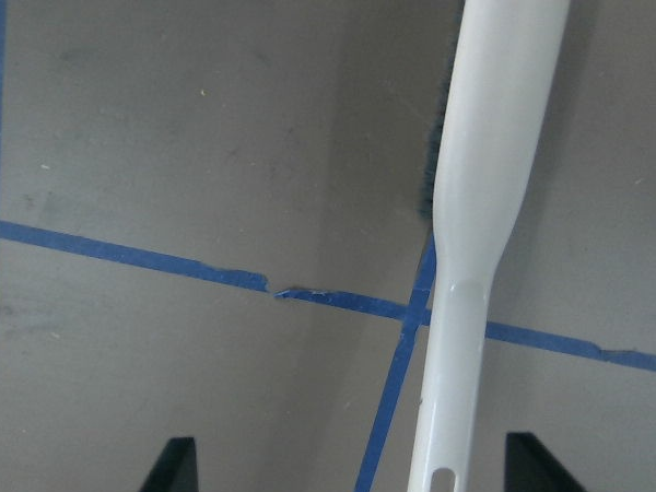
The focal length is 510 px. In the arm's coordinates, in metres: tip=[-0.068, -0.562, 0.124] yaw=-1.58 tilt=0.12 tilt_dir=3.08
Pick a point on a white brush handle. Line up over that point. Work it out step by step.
White brush handle: at (508, 44)
Spot straight below the gripper: (334, 315)
Gap right in the image: about 0.067 m
Gap up in the image: about 0.130 m
Image right, in the arm's axes = (cos(yaw), sin(yaw)) = (cos(-1.58), sin(-1.58)) = (-0.009, -1.000)
Image up, in the arm's axes = (-sin(yaw), cos(yaw)) = (1.000, -0.009)
Move = gap right * image right + gap up * image up = 0.067 * (-0.009, -1.000) + 0.130 * (1.000, -0.009) = (0.129, -0.068) m
New position = tip + move = (-0.068, -0.562) + (0.129, -0.068) = (0.061, -0.630) m
Length of the move = sqrt(0.129^2 + (-0.068)^2) = 0.146 m
Lined up to begin with (within 0.02 m)? 0.146 >= 0.02, so no
